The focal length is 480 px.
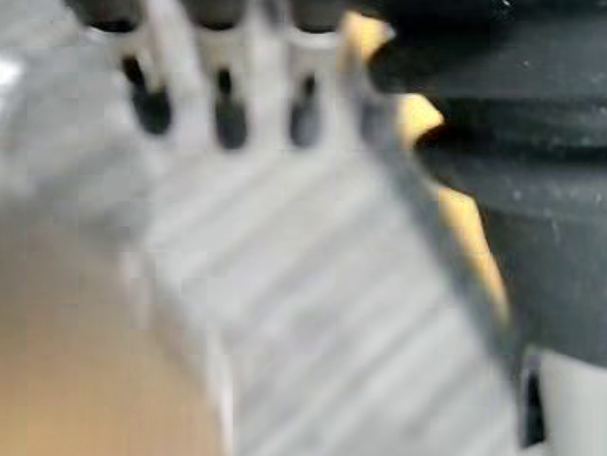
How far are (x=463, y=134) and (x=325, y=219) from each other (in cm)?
57.4

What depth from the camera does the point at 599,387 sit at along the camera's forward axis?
0.083 m

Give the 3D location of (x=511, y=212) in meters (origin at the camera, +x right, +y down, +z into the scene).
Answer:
(0.028, -0.002, 0.071)

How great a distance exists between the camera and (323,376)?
2.124ft

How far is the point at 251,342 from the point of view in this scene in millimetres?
603

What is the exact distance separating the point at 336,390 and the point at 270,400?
0.094m

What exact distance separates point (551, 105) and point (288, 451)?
0.645 meters

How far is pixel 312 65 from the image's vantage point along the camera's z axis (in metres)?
0.127

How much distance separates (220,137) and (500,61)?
0.132 metres

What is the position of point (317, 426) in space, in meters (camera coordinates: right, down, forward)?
(0.017, 0.262, 0.644)

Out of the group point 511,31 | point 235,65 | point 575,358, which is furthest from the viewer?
point 235,65

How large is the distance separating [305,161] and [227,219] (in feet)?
0.425

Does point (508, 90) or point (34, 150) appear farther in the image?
point (34, 150)

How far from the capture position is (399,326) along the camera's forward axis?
2.288 feet

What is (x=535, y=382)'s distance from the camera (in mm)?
100

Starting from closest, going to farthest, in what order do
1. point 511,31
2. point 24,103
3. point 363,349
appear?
point 511,31 < point 24,103 < point 363,349

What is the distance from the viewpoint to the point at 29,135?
500 millimetres

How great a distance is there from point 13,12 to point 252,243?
0.368 metres

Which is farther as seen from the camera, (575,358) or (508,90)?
(575,358)

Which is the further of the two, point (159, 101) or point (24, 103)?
point (24, 103)

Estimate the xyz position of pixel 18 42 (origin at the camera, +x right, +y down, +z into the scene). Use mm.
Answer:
(-307, -200, 499)

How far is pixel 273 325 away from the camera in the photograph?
24.27 inches

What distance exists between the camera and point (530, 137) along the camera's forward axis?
64 millimetres
